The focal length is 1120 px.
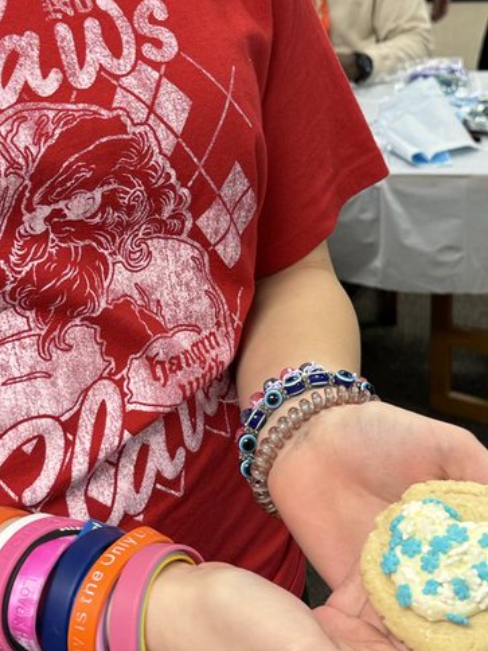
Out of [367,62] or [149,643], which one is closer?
[149,643]

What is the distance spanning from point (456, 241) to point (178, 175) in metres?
1.78

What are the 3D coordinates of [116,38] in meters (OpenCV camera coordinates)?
(-0.08, -0.19, 0.73)

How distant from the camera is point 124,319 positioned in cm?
76

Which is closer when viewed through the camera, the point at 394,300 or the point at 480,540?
the point at 480,540

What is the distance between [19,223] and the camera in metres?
0.72

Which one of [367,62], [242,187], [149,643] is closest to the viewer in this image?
[149,643]

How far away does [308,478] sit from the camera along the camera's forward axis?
0.81m

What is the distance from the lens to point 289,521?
0.82 meters

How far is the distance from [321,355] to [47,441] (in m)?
0.23

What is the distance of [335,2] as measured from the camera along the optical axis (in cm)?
319

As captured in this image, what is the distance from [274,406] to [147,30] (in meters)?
0.28

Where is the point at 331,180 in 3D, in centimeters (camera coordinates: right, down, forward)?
(7, -12, 91)

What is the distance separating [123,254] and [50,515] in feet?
0.59

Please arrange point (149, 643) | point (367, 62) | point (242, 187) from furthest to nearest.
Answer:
point (367, 62) > point (242, 187) > point (149, 643)

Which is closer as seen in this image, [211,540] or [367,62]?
[211,540]

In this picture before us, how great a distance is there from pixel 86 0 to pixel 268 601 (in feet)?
1.30

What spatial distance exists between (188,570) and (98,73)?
32 centimetres

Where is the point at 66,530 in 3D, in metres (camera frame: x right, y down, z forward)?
(-0.10, 0.12, 0.67)

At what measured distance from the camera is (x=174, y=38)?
0.75m

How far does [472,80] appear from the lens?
10.1 ft

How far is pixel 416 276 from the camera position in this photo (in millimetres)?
2523

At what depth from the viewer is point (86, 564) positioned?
646 millimetres
